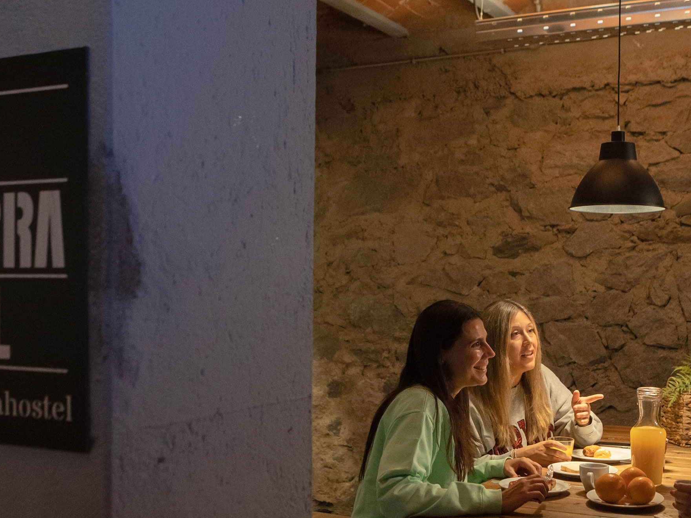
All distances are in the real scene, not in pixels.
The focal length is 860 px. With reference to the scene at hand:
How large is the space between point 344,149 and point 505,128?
872 millimetres

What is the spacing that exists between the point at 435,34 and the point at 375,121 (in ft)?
1.71

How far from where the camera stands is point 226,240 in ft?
3.29

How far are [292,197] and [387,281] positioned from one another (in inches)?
127

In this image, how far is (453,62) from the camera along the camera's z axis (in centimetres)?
425

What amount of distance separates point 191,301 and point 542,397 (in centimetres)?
223

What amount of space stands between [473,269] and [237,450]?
10.6 ft

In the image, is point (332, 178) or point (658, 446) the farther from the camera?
point (332, 178)

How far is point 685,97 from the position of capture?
3.69m

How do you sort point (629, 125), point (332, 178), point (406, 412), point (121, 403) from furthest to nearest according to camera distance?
point (332, 178)
point (629, 125)
point (406, 412)
point (121, 403)

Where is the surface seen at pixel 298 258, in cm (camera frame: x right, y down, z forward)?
(-6, 0, 113)

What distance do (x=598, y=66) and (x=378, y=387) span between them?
1.87 m

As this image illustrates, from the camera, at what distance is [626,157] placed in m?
2.73

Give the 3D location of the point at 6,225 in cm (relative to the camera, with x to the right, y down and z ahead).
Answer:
(-34, -3, 90)

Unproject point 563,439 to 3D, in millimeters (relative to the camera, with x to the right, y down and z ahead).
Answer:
(750, 624, 2899)

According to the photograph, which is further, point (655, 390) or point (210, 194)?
point (655, 390)

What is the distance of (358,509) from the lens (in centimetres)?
209

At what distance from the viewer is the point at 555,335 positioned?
393 centimetres

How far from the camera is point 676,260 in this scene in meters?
3.69

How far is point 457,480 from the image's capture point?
219 cm

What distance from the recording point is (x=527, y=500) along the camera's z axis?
187 centimetres

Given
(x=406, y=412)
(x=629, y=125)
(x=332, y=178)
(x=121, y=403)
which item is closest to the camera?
(x=121, y=403)

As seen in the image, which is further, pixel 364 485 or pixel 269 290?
pixel 364 485
